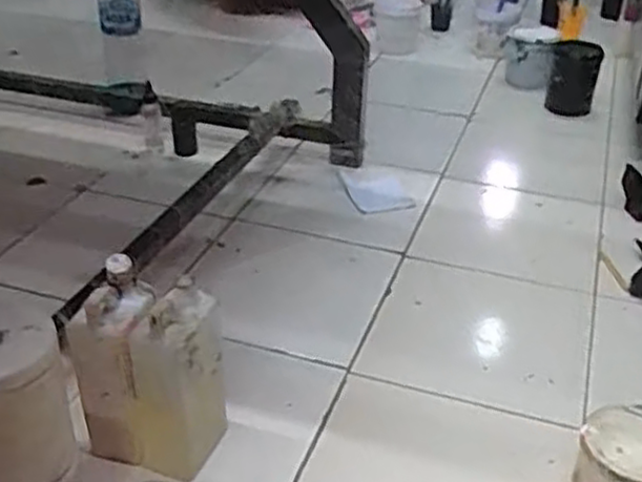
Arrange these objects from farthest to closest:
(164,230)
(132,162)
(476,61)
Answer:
(476,61) > (132,162) > (164,230)

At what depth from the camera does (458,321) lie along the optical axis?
3.738ft

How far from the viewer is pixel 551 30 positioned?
2269 mm

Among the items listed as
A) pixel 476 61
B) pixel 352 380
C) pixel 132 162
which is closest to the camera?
pixel 352 380

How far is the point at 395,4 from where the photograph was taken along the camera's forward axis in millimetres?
2441

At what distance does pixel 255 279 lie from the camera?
1225mm

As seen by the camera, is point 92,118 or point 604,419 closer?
point 604,419

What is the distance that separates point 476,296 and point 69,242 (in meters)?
0.698

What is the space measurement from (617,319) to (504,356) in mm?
232

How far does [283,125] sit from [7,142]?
79.0 centimetres

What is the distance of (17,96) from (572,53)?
4.376ft

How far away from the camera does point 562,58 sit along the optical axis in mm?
1832

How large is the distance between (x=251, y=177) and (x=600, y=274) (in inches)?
27.73

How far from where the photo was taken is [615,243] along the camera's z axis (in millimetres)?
1352

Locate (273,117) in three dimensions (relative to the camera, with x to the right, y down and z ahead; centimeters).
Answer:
(-9.5, -24.9, 156.8)

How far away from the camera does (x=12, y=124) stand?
193.1 cm

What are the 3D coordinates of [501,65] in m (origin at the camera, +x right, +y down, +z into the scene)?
(0.488, -0.473, 2.100)

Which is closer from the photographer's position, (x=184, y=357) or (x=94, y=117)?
(x=184, y=357)

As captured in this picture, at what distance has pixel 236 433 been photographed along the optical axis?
932mm

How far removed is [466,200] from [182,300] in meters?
0.864

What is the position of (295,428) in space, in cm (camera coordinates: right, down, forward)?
(-3.1, 23.0, 94.0)

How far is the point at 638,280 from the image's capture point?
1.244 metres
